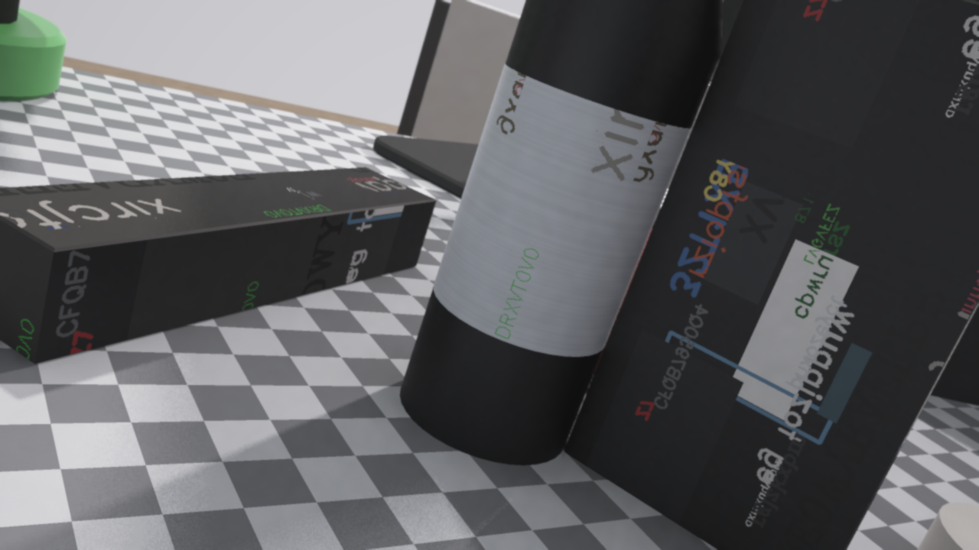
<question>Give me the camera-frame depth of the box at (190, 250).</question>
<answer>about 27.6 cm</answer>
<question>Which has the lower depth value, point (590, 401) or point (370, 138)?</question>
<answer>point (590, 401)</answer>
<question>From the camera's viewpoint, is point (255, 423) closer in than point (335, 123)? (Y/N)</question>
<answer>Y</answer>
